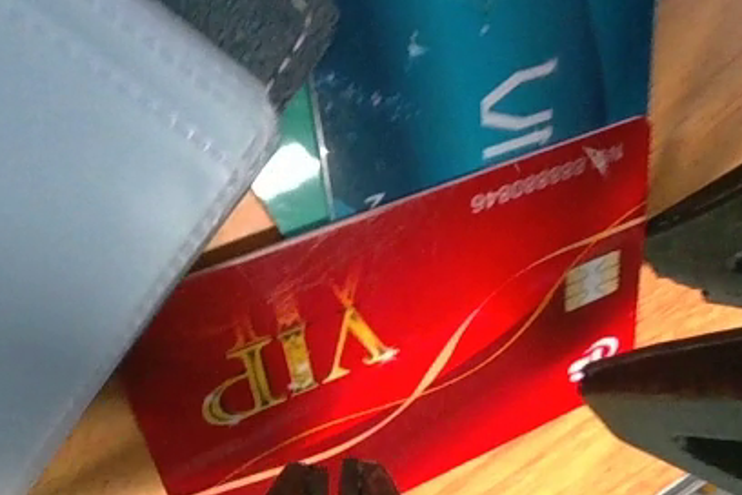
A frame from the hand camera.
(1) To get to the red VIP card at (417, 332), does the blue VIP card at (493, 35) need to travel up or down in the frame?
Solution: down
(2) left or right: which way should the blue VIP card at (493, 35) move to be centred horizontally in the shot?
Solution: left
